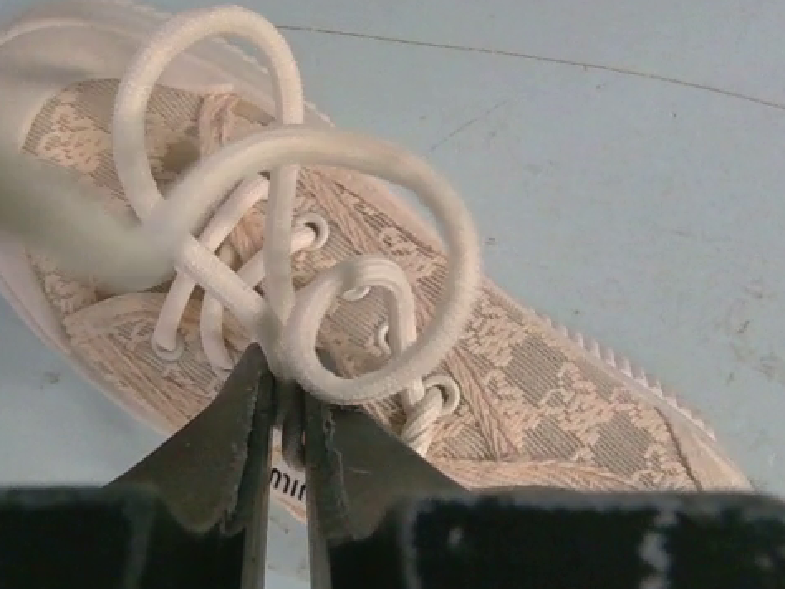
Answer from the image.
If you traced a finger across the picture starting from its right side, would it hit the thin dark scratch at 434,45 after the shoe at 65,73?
No.
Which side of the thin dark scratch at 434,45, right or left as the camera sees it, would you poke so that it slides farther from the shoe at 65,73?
Left.
